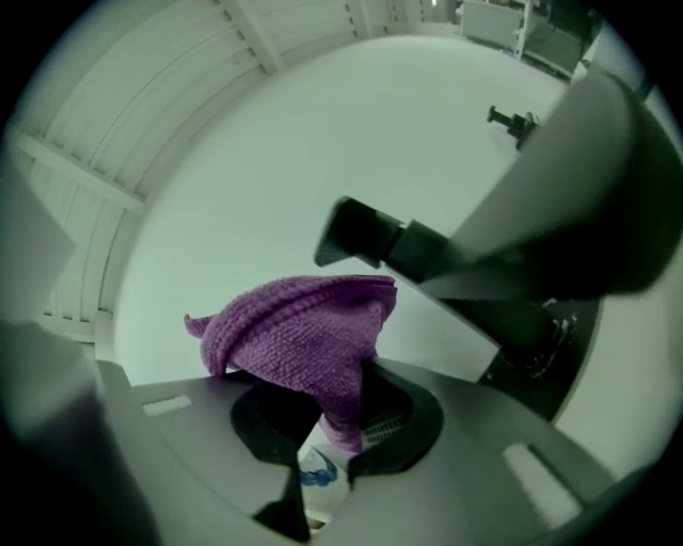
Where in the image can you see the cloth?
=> (299, 341)
